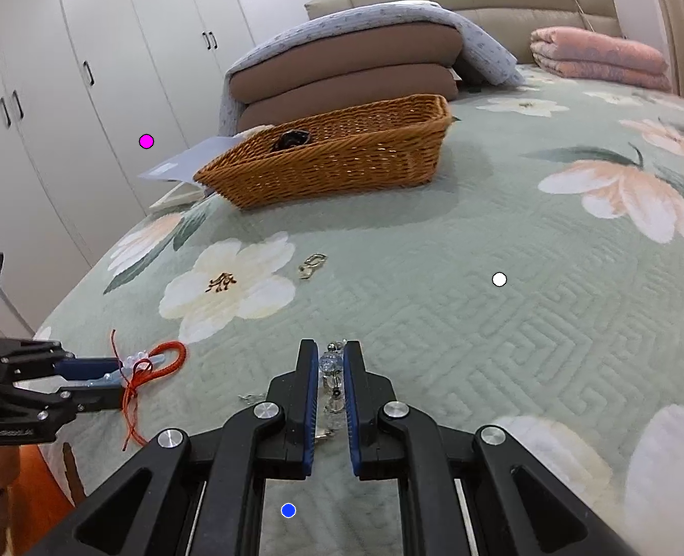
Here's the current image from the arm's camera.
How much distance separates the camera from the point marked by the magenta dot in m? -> About 1.117 m
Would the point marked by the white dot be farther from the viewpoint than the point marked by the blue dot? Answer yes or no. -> Yes
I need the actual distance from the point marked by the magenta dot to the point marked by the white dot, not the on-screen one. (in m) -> About 1.492 m
